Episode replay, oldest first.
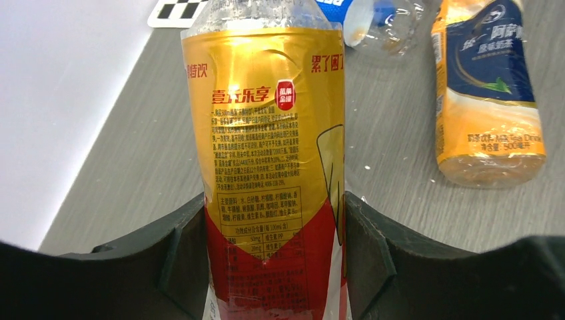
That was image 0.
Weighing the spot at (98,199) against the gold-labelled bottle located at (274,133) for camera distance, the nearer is the gold-labelled bottle located at (274,133).
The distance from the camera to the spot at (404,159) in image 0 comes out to 28.6 cm.
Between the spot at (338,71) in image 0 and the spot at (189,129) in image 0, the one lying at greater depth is the spot at (189,129) in image 0.
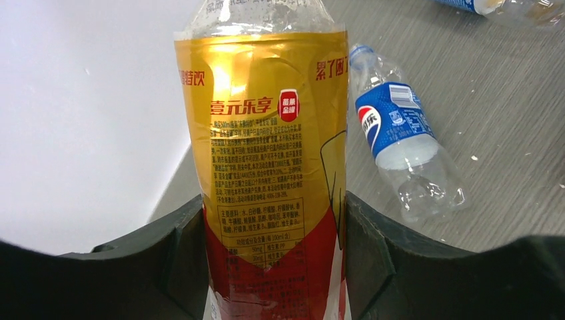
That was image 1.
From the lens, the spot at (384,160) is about 26.3 cm away.
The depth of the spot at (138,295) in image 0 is 6.4 cm.
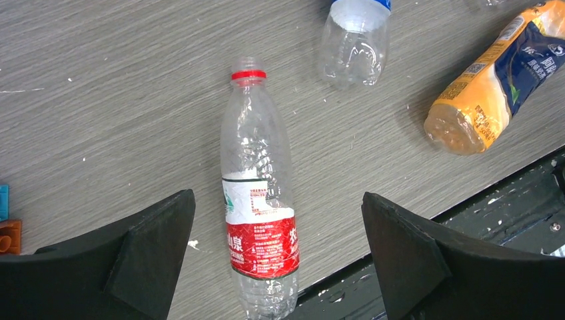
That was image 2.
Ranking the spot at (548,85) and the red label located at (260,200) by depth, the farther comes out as the spot at (548,85).
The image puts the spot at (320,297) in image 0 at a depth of 11.3 cm.
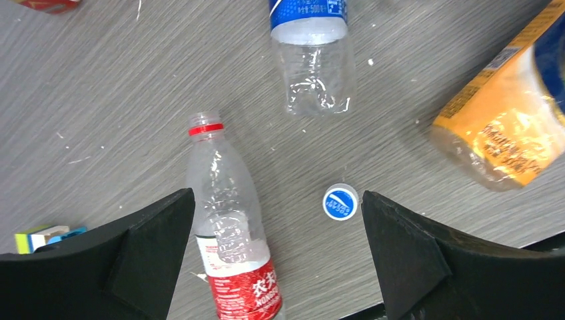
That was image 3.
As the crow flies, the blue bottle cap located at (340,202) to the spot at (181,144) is 17.4 cm.
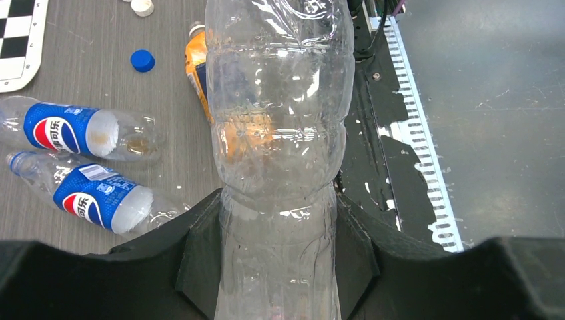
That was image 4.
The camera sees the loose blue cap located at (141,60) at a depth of 39.8 cm.
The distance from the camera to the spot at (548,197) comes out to 35.0 cm.
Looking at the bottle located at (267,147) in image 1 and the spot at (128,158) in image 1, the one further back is the spot at (128,158) in image 1.
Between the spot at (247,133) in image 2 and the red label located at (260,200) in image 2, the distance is 5.5 cm.
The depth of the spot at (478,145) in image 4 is 37.0 cm.
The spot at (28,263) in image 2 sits 5.2 cm from the camera.
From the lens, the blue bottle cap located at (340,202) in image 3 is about 24.7 cm away.
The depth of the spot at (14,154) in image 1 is 51.2 cm.
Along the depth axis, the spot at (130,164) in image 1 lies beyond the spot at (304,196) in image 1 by 52.5 cm.
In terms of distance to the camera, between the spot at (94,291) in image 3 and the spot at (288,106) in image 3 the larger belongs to the spot at (288,106) in image 3.
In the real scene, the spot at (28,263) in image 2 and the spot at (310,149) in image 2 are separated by 26.1 cm, point to point.
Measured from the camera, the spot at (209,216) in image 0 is 10.5 cm away.
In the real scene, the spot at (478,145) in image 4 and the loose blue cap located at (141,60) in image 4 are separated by 46.8 cm, point to point.
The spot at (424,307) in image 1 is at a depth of 6.0 cm.
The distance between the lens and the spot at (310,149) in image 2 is 30.0 cm.
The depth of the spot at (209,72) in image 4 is 11.0 cm.
